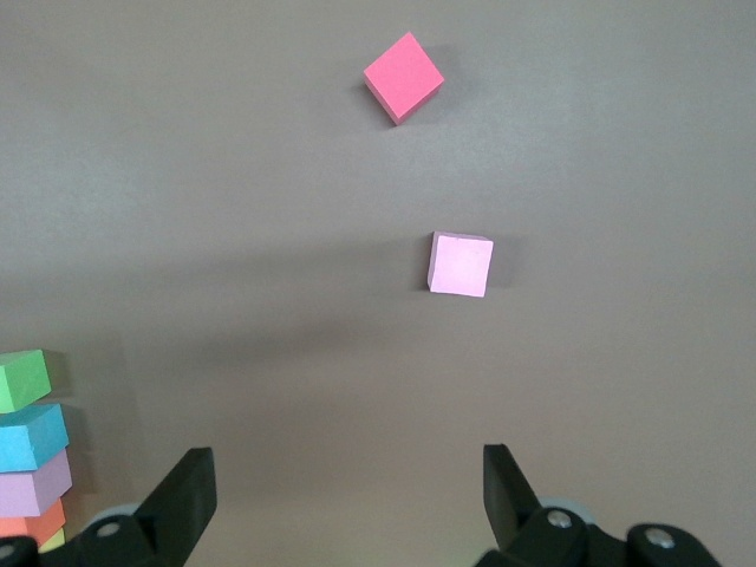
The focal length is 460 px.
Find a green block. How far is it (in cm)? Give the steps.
Position in the image: (25, 380)
Edge pixels: (25, 351), (25, 405)
Apparent size = 405 - 351 = 54 px
Physical size ≈ 6.6 cm
Depth = focal length × physical size / apparent size = 460 × 6.6 / 54 = 56.2 cm
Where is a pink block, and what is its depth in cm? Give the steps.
Position in the image: (403, 77)
Edge pixels: (378, 99), (428, 57)
Apparent size = √((428 - 378)² + (99 - 57)²) = 65 px
Physical size ≈ 6.4 cm
Depth = focal length × physical size / apparent size = 460 × 6.4 / 65 = 45.3 cm
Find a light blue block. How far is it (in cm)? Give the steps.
Position in the image: (32, 431)
Edge pixels: (30, 405), (35, 469)
Apparent size = √((35 - 30)² + (469 - 405)²) = 64 px
Physical size ≈ 8.3 cm
Depth = focal length × physical size / apparent size = 460 × 8.3 / 64 = 59.7 cm
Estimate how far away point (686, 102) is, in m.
0.51
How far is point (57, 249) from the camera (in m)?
0.57
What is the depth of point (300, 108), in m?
0.52
